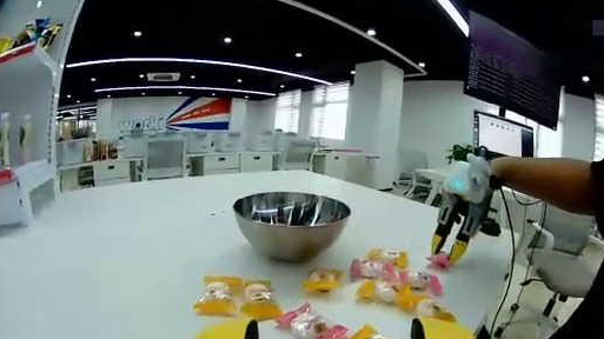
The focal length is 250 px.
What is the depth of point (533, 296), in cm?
137.8
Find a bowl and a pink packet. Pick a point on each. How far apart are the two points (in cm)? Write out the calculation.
Bowl: pixel (289, 213), depth ≈ 46.6 cm
Pink packet: pixel (310, 327), depth ≈ 23.9 cm
Difference in the image plane ≈ 12.7 cm
Depth difference = 46.6 − 23.9 = 22.7 cm
Total distance = √(difference in the image plane² + depth difference²) = √(12.7² + 22.7²) = 26.0 cm
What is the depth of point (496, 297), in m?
0.326
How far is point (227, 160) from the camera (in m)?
2.383
